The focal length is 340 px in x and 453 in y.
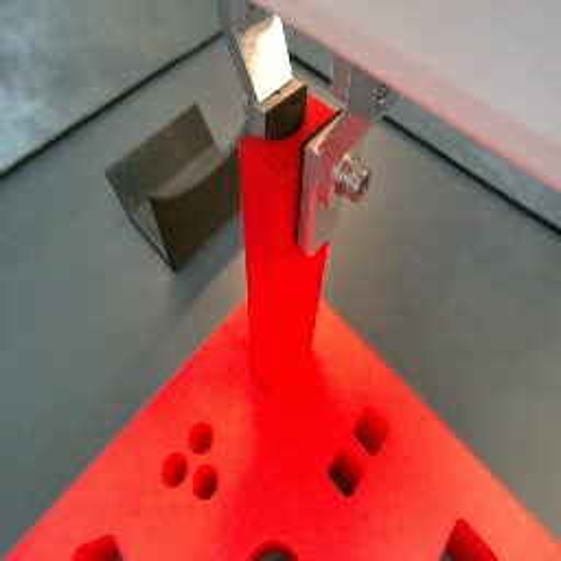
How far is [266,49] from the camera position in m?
0.12

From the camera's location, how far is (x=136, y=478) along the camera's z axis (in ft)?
0.67

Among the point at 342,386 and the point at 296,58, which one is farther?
the point at 296,58

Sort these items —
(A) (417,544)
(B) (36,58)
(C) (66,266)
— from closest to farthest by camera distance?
(A) (417,544) < (C) (66,266) < (B) (36,58)

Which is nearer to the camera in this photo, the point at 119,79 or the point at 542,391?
the point at 542,391

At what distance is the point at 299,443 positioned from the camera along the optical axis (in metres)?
0.21

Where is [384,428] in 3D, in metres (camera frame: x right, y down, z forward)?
(0.070, 0.069, 0.217)

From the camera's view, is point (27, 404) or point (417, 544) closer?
point (417, 544)

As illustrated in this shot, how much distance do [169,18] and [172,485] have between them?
46.4 cm

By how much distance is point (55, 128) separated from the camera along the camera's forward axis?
0.42m

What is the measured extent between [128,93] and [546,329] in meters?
0.52

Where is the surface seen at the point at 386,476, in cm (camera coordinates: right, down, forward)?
(6.6, 8.5, 20.0)

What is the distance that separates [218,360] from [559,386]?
0.890 ft

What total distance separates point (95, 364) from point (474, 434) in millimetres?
308

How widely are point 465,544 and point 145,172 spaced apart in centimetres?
36.1

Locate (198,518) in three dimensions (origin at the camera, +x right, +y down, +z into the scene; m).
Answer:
(-0.043, 0.100, 0.193)

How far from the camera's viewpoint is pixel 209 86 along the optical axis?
46.6 cm

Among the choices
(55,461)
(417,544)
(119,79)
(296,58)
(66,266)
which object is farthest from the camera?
(296,58)

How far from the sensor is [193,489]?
0.664 feet

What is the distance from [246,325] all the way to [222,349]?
0.071 ft

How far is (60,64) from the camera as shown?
16.49 inches

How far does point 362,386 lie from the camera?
0.737 ft

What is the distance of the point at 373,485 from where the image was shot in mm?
198
